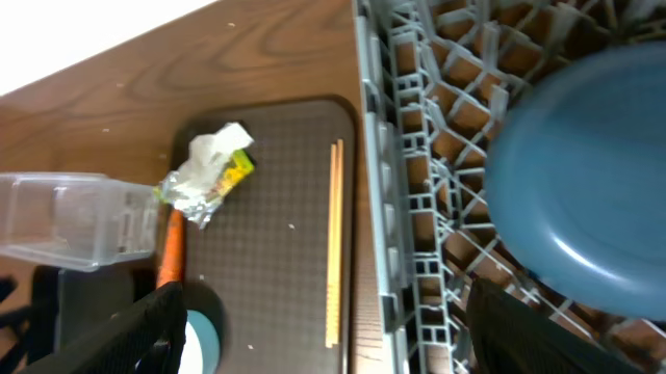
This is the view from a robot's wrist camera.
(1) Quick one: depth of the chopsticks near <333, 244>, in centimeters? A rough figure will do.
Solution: 40 cm
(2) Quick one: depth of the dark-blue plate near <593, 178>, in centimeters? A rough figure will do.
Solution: 22 cm
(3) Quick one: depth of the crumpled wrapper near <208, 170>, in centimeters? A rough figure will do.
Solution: 47 cm
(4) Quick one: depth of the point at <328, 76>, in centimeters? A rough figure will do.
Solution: 44 cm
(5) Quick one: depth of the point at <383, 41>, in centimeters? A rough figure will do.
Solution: 37 cm
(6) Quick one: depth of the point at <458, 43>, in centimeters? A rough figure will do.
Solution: 36 cm
